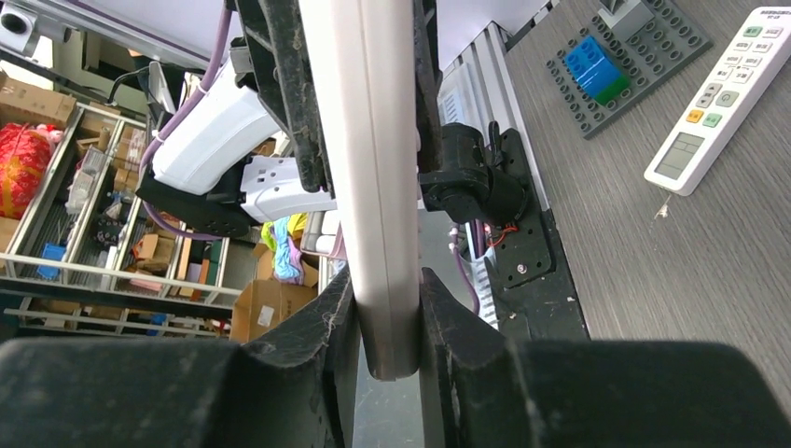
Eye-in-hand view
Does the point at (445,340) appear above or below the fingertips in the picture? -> In the picture, the point at (445,340) is below the fingertips.
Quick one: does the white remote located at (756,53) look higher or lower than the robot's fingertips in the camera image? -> In the camera image, the white remote located at (756,53) appears higher than the robot's fingertips.
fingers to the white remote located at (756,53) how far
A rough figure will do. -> 14 in away.
